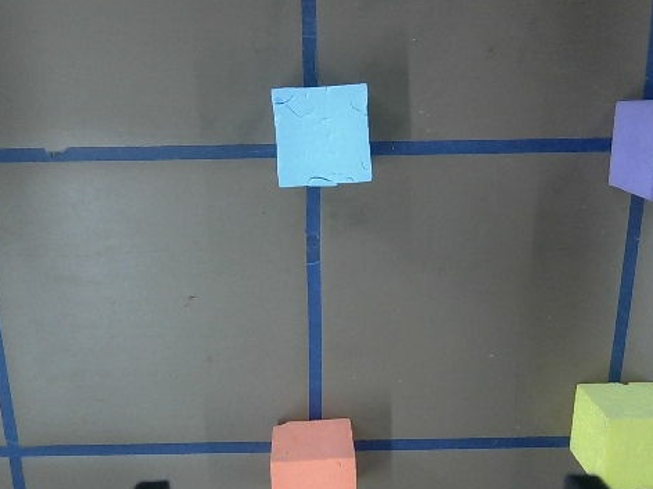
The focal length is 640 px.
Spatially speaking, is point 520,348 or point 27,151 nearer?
point 27,151

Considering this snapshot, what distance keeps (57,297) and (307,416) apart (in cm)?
21.3

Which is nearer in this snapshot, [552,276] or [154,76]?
[154,76]

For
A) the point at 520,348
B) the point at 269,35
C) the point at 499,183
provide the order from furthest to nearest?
the point at 520,348 > the point at 499,183 > the point at 269,35

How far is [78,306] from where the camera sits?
485 millimetres

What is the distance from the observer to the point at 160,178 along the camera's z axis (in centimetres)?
46.3

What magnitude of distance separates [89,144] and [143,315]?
0.132 metres

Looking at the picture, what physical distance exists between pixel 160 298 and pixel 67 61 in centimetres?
17.9

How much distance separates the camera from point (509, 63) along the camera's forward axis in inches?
17.67

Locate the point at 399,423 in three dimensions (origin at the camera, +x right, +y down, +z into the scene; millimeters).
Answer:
(59, 143, 515)

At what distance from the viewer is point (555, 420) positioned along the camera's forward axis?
0.517m

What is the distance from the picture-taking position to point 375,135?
459 millimetres

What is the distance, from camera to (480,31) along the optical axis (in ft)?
1.454

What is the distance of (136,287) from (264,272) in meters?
0.097

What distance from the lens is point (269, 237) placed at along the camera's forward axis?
475 mm

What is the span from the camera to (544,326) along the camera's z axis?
1.631ft

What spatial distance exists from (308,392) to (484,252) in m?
0.174

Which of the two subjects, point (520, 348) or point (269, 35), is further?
point (520, 348)

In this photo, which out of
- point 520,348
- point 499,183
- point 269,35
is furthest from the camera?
point 520,348

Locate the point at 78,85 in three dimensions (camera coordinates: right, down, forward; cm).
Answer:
(-17.1, -11.0, 44.6)

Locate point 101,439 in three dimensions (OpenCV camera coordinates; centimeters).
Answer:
(-18.1, 15.8, 51.3)

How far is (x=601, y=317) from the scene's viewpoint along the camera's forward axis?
49.6 cm

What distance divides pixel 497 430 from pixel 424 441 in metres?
0.059
